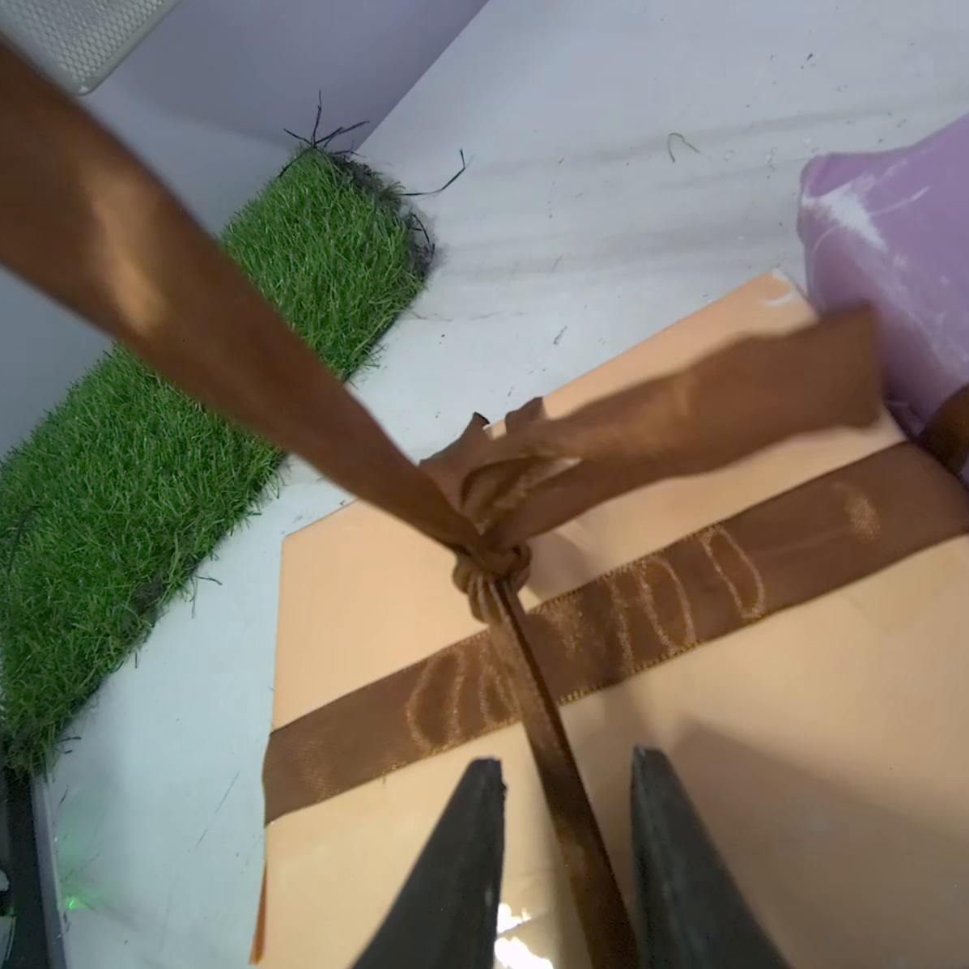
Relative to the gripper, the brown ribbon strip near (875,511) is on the right.
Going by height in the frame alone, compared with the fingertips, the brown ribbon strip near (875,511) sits higher.
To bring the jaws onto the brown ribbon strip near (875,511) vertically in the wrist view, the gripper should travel 4 cm up.
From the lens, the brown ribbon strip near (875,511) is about 10 cm away.
